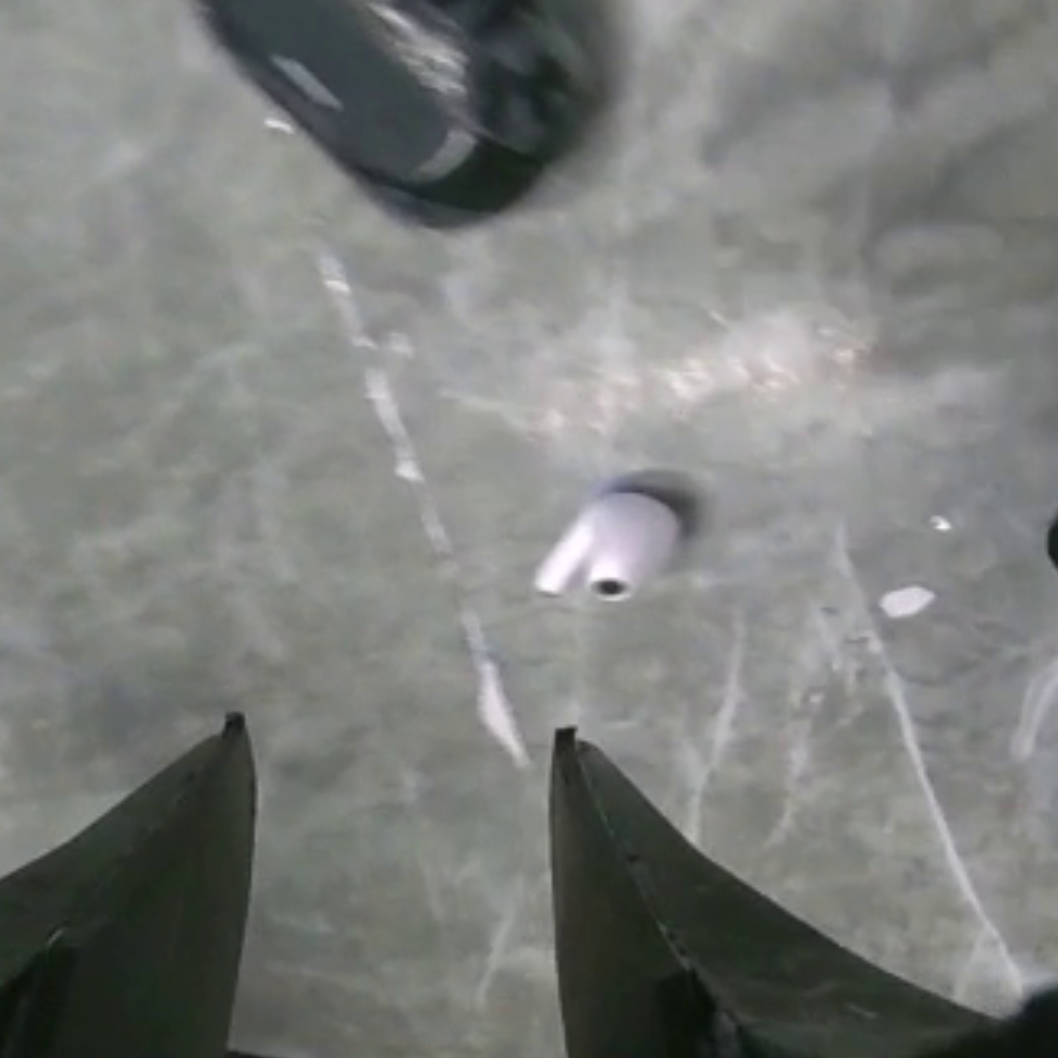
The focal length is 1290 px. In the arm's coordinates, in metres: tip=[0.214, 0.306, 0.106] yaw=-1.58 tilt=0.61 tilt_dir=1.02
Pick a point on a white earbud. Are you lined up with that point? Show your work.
White earbud: at (622, 540)
Where the gripper would land, going straight down: (696, 460)
Gap right in the image ≈ -0.010 m
Gap up in the image ≈ -0.017 m
Image right, in the arm's axes = (cos(yaw), sin(yaw)) = (cos(-1.58), sin(-1.58)) = (-0.009, -1.000)
Image up, in the arm's axes = (-sin(yaw), cos(yaw)) = (1.000, -0.009)
Move = gap right × image right + gap up × image up = -0.010 × (-0.009, -1.000) + (-0.017) × (1.000, -0.009) = (-0.017, 0.010) m
Target = tip + move = (0.214, 0.306) + (-0.017, 0.010) = (0.197, 0.316) m
Length of the move = √((-0.017)² + 0.010²) = 0.01972 m
Lined up (within 0.02 m)? 0.01972 < 0.02, so yes
